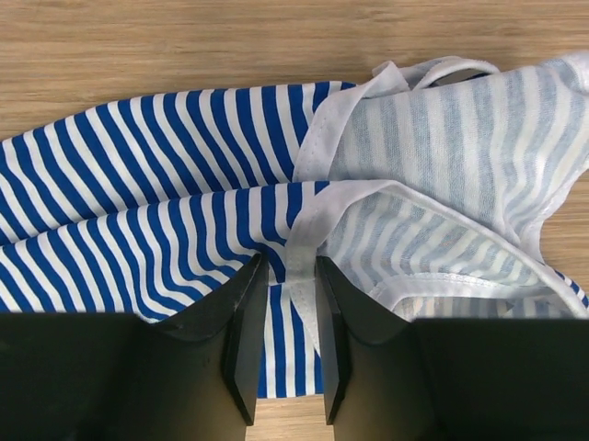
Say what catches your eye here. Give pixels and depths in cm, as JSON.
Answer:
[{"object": "white-edged strap", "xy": [290, 267], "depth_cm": 14.5}]

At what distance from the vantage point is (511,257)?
0.145 meters

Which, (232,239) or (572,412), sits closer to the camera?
(572,412)

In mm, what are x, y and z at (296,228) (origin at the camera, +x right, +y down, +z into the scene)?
(0, 3, 136)

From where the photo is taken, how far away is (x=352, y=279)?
154 mm

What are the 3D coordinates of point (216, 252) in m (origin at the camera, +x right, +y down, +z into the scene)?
(-0.031, 0.013, 0.143)

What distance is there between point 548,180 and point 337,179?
8.3 cm

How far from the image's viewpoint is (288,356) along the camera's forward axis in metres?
0.170

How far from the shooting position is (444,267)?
0.506 ft

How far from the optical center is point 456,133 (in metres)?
0.130

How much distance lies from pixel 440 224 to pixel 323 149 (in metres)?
0.055

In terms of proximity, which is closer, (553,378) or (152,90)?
(553,378)

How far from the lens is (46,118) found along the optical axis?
148 mm

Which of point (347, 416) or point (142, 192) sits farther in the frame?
point (142, 192)

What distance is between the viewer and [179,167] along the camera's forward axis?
0.484 feet

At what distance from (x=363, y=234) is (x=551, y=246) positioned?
108 millimetres

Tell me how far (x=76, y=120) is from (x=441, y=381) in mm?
160

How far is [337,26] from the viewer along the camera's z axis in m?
0.144
